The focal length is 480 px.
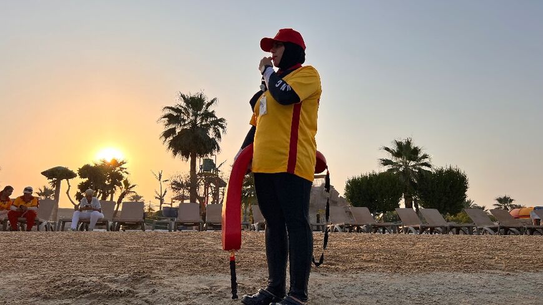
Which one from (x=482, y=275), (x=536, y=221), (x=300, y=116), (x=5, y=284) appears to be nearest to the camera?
(x=300, y=116)

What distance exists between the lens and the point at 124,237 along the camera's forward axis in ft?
25.2

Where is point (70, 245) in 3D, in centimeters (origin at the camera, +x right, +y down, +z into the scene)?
(-252, 117, 607)

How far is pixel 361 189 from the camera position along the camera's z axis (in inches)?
1618

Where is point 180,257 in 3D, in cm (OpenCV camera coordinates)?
(-91, 105, 484)

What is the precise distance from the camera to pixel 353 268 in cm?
435

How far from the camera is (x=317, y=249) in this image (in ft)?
22.0

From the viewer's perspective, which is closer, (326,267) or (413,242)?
(326,267)

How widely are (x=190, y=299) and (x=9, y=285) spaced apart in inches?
53.6

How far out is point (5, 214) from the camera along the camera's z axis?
12695 mm

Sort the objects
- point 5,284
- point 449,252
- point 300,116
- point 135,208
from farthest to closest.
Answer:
point 135,208 → point 449,252 → point 5,284 → point 300,116

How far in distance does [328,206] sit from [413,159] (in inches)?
1545

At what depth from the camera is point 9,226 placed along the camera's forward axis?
43.3 ft

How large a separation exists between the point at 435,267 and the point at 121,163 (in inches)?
2187

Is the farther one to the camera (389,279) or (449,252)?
(449,252)

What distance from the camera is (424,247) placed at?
6.78 m

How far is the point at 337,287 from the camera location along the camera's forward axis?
3398mm

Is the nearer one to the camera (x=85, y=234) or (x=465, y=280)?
(x=465, y=280)

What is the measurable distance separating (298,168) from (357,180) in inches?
1561

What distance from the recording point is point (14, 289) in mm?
3178

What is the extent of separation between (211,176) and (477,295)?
132 ft

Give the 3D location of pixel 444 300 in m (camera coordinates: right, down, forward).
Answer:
(1.12, 0.96, 3.13)

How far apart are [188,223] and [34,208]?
4.91 meters
